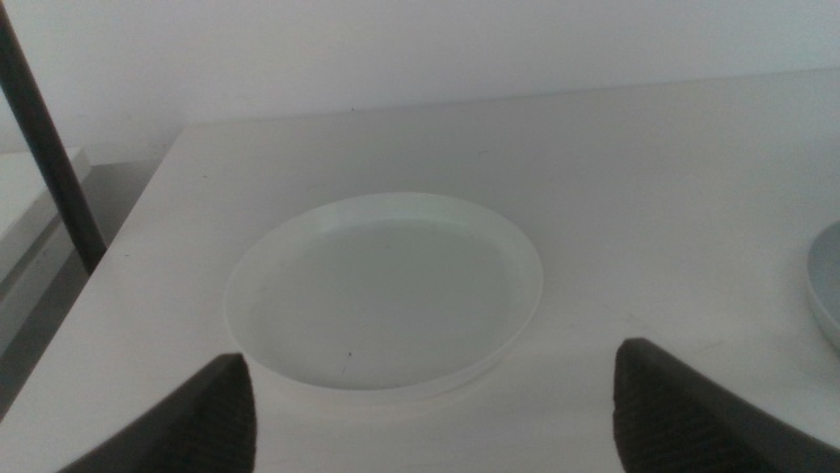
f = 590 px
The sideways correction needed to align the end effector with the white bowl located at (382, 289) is 2.7 cm left.
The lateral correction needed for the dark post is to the left.
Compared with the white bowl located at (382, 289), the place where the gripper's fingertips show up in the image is lower.
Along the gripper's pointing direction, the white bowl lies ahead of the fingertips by 23.1 cm.
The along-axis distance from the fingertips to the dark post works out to 28.5 cm.
